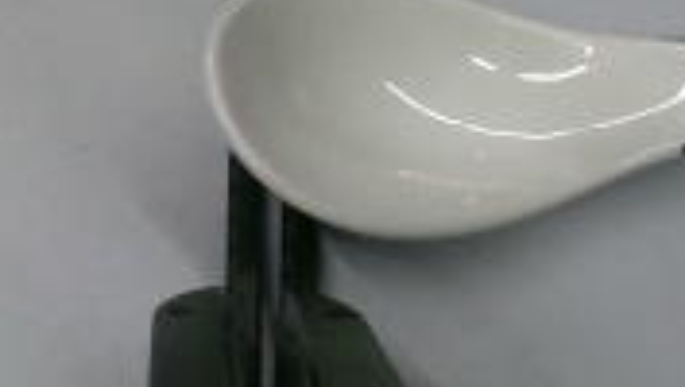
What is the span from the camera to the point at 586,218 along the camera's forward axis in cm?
13.6

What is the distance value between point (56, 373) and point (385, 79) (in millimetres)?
65

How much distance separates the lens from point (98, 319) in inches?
4.62

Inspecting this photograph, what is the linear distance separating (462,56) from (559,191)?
0.025 m

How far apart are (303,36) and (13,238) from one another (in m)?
0.052

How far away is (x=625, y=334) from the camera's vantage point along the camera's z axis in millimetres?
128

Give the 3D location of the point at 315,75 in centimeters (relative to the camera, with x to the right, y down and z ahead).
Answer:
(-0.5, -1.7, 12.9)

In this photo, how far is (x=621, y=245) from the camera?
5.30 inches

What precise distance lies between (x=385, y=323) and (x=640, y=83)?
0.051 m

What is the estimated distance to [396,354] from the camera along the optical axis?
122 millimetres

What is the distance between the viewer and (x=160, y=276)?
12.1cm

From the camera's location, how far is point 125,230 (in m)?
0.124

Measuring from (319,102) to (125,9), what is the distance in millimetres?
40

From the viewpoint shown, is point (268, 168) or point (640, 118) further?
point (640, 118)

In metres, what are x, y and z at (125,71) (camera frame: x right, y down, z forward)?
(-0.035, -0.020, 0.137)

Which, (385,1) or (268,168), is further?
(385,1)

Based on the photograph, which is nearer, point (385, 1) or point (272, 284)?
point (272, 284)

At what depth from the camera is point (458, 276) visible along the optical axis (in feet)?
0.423

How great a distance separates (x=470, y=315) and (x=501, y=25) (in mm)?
44

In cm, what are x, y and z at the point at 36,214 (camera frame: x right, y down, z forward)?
(-4.7, 0.3, 12.3)

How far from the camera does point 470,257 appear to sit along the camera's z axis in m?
0.130
